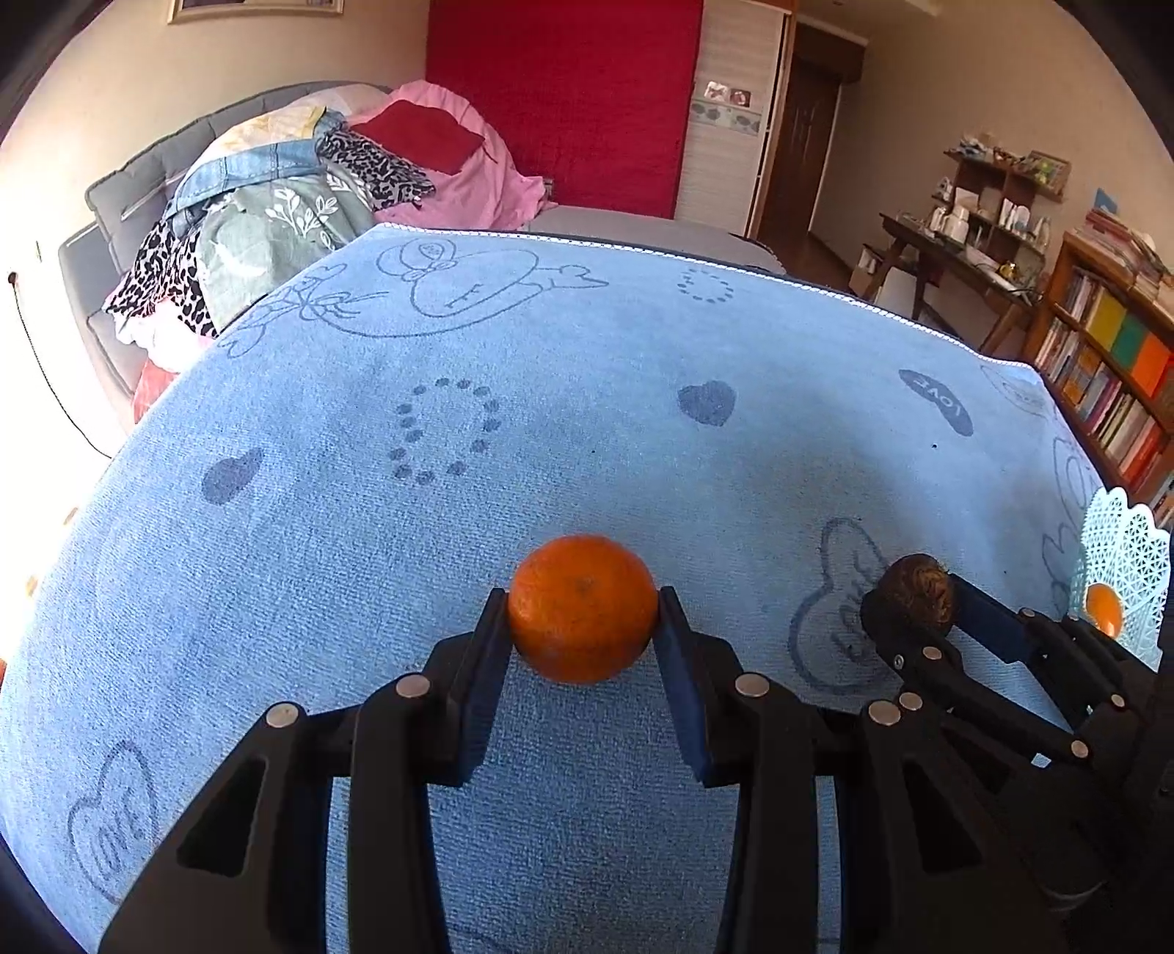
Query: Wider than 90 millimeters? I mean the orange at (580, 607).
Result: no
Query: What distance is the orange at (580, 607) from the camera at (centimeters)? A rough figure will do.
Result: 10 centimeters from the camera.
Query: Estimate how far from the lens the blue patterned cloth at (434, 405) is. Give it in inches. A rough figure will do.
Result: 8 inches from the camera.
